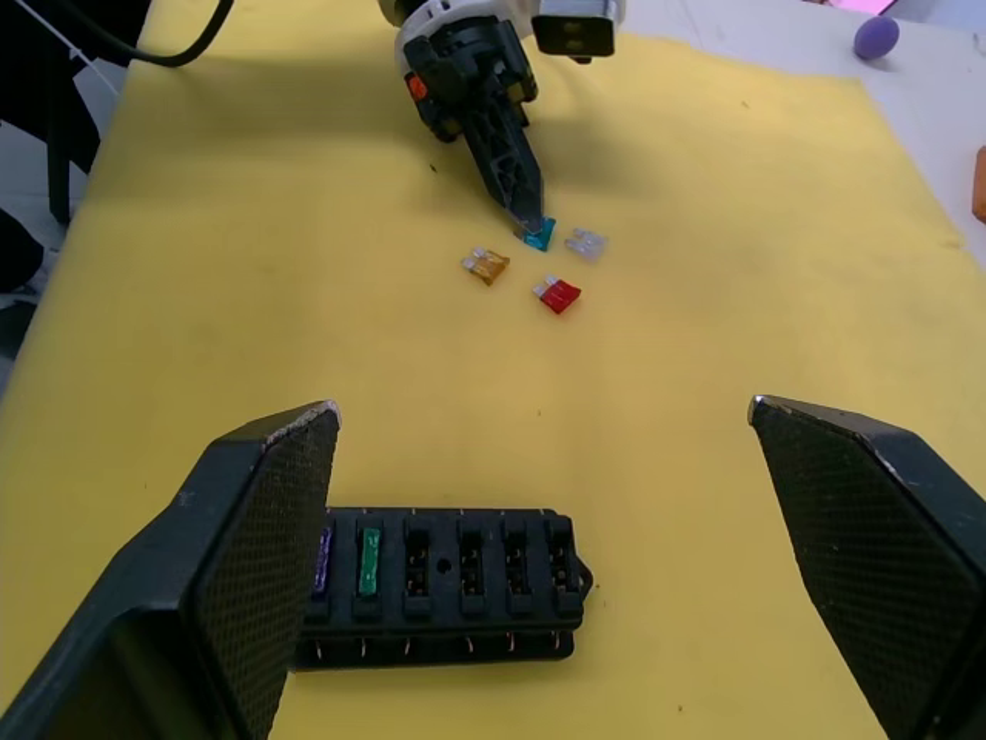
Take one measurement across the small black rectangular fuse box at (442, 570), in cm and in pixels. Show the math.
Physical size ≈ 4.7 cm
Edge pixels: (442, 509), (442, 662)
Size in pixels = 662 − 509 = 153 px
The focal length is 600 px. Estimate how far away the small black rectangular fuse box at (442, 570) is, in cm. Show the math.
Depth = focal length × physical size ÷ size in pixels = 600 × 4.7 ÷ 153 = 18.4 cm
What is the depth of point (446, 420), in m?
0.23
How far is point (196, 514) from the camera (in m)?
0.06
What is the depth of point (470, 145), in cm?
30.5
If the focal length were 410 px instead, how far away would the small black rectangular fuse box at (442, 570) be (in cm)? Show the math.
Depth = focal length × physical size ÷ size in pixels = 410 × 4.7 ÷ 153 = 12.6 cm
